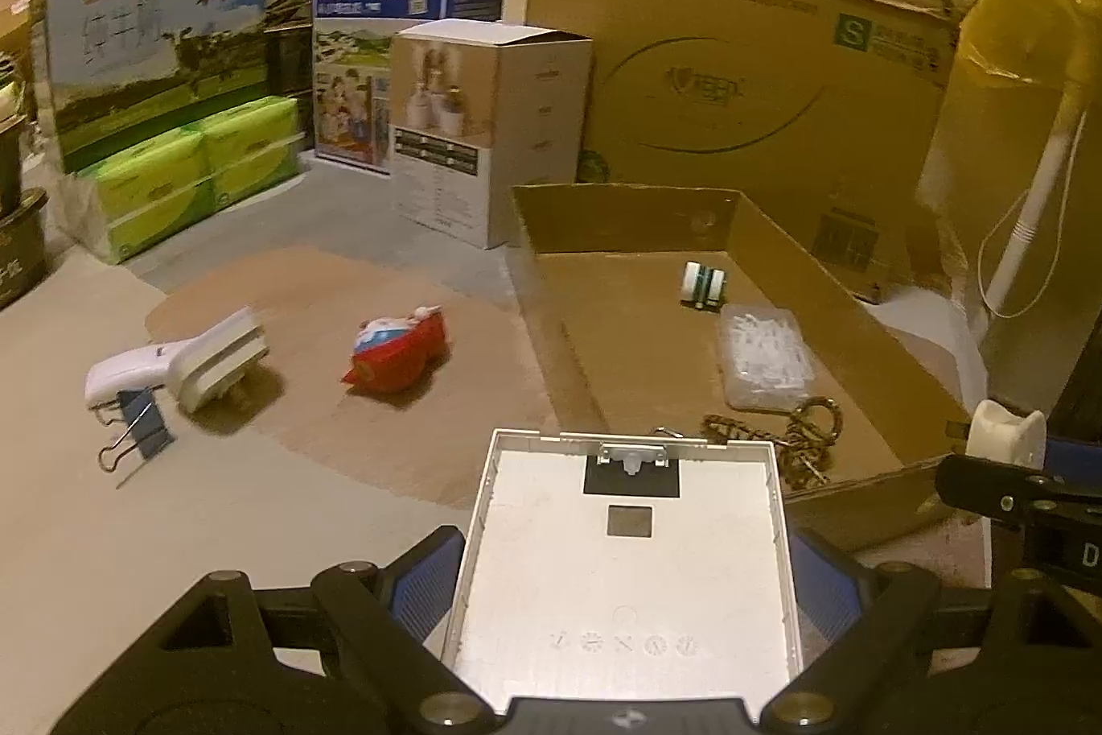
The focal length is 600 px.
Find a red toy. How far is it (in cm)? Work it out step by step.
Position in the image: (399, 360)
Endpoints: (384, 317), (405, 391)
Size in pixels = sqrt((405 - 384)^2 + (391 - 317)^2) = 77 px
Actual size ≈ 4.5 cm
Depth = focal length * actual size / size in pixels = 600 * 4.5 / 77 = 35.1 cm
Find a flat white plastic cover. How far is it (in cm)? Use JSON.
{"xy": [624, 565], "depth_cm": 15.0}
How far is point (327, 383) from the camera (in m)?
0.348
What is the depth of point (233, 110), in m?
0.508
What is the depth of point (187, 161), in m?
0.449
